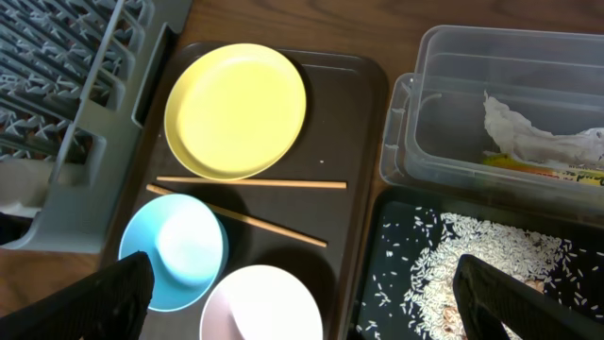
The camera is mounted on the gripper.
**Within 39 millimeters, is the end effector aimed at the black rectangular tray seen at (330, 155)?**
no

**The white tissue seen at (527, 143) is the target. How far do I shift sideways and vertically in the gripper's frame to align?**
The gripper should go 23.0 centimeters to the right and 3.3 centimeters down.

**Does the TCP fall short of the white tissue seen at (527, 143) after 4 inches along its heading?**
yes

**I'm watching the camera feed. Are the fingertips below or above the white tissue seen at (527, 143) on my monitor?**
The fingertips appear below the white tissue seen at (527, 143) in the image.

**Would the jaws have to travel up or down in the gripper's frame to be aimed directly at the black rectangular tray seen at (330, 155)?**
Go down.

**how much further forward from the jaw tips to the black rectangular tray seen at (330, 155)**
Around 26.9 centimeters to go.

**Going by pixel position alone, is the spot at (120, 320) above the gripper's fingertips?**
No.

